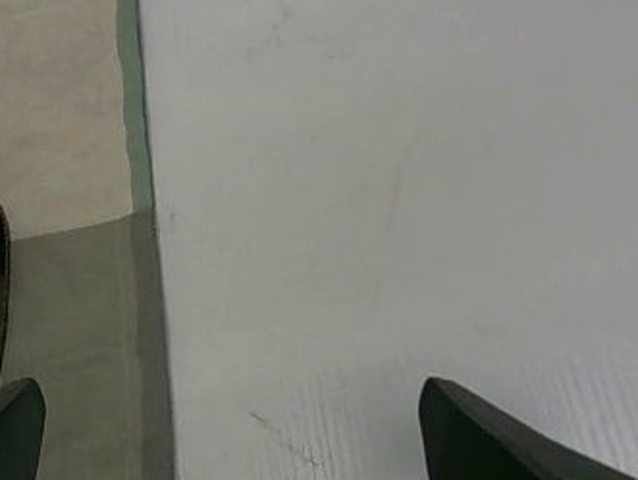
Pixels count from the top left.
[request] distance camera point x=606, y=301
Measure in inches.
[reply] That's 13 in.
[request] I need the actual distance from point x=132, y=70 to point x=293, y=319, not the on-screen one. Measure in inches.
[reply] It comes to 6 in.
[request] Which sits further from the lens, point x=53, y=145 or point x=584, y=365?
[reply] Point x=53, y=145 is further away.
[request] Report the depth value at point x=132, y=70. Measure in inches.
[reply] It's roughly 16 in from the lens.
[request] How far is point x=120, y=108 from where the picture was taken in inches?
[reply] Looks like 16 in.
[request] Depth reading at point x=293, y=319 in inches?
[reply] Roughly 14 in from the viewpoint.
